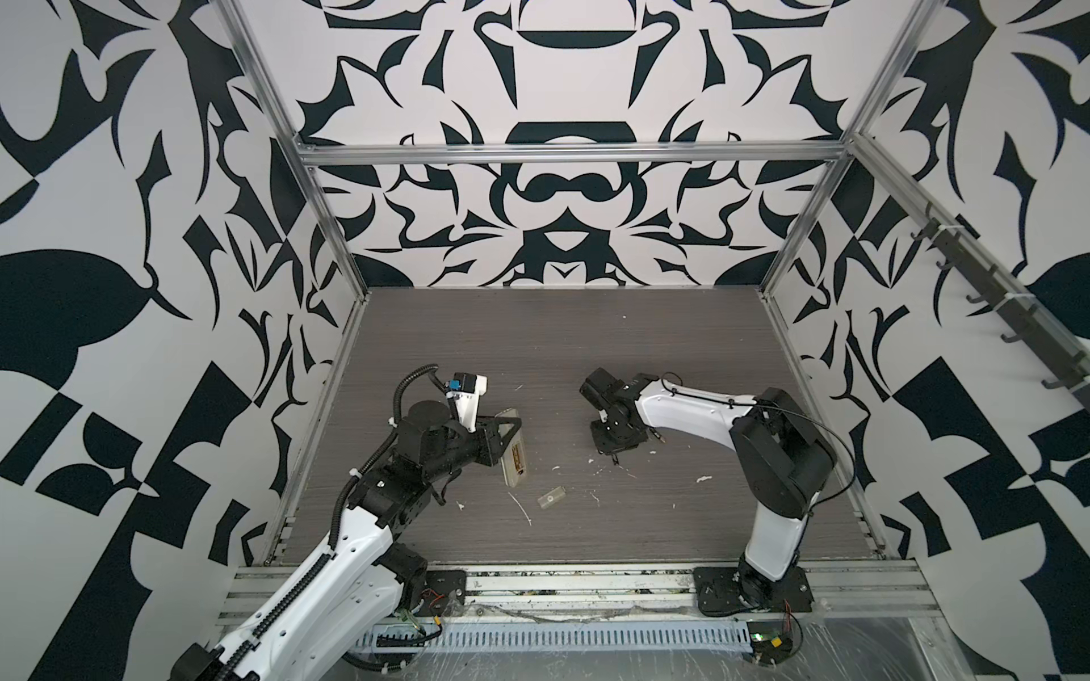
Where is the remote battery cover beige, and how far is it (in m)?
(558, 493), 0.866 m
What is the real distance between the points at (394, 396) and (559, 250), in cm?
73.5
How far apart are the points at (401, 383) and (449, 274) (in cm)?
74.1
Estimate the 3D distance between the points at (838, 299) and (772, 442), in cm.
67.2
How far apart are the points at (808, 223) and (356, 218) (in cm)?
113.9
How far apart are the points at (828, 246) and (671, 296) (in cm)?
38.9
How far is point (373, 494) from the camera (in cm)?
55.0
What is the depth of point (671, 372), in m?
0.72
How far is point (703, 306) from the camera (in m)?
1.23
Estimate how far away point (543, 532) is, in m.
0.82
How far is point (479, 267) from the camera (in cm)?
122.2
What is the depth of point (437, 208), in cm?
107.4
